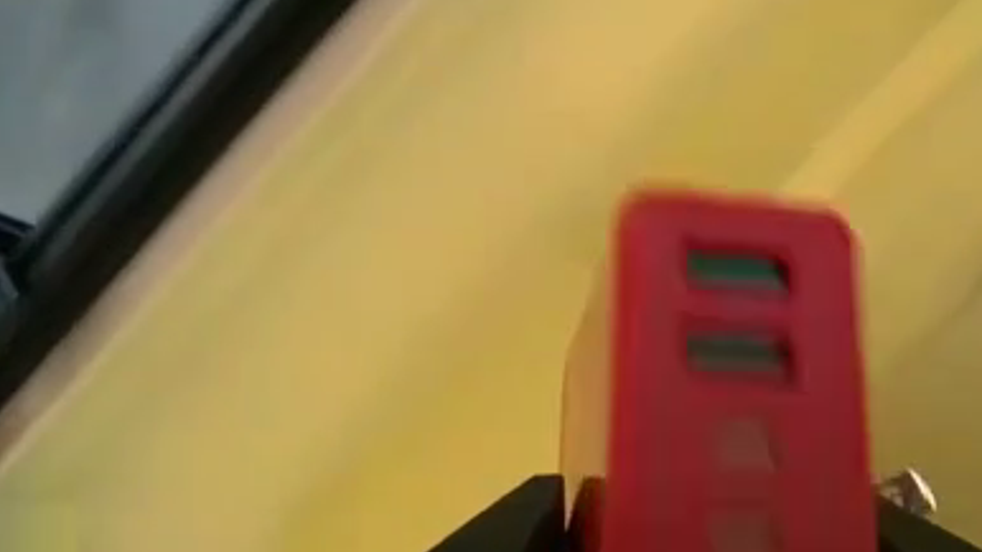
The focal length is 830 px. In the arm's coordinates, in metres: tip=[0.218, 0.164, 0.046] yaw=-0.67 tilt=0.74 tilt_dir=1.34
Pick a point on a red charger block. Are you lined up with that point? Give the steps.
Red charger block: pixel (716, 466)
Going straight down, the gripper lands at: (689, 513)
Gap right in the picture ≈ 0.010 m
Gap up in the picture ≈ 0.000 m
Picture right, in the arm's axes = (cos(yaw), sin(yaw)) = (cos(-0.67), sin(-0.67)) = (0.784, -0.621)
Picture up, in the arm's axes = (-sin(yaw), cos(yaw)) = (0.621, 0.784)
Move = gap right * picture right + gap up * picture up = 0.010 * (0.784, -0.621) + 0.000 * (0.621, 0.784) = (0.008, -0.006) m
New position = tip + move = (0.218, 0.164) + (0.008, -0.006) = (0.226, 0.158) m
Length of the move = sqrt(0.008^2 + (-0.006)^2) = 0.010 m
Lined up (within 0.02 m)? 0.010 < 0.02, so yes
